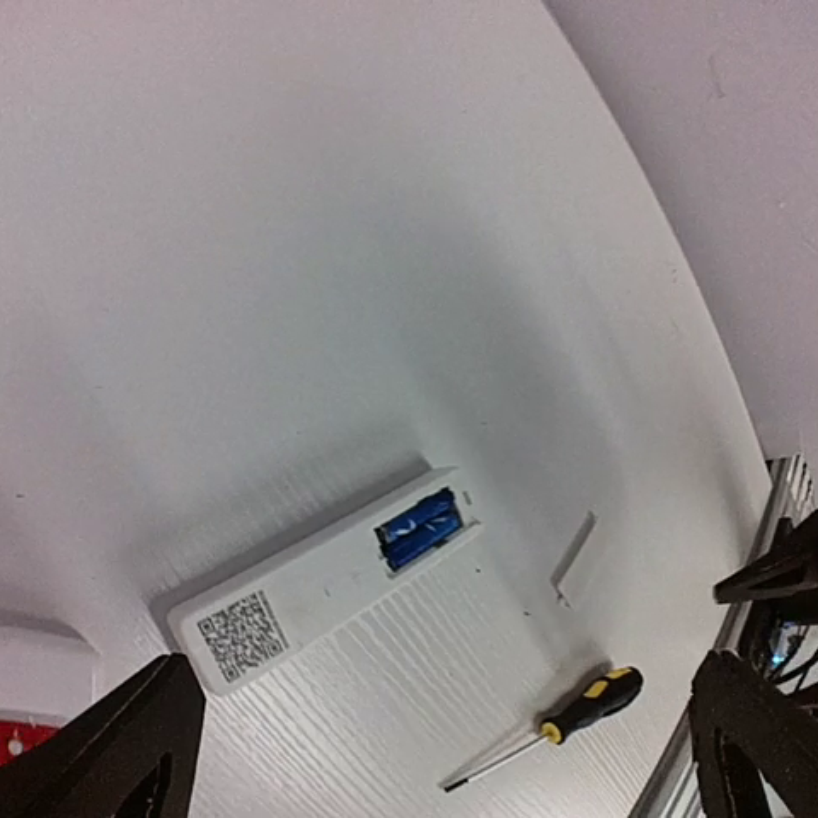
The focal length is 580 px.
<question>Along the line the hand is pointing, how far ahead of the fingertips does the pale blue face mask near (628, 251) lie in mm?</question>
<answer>Not in this picture</answer>
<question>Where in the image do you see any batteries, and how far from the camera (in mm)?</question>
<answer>(425, 527), 256 mm</answer>
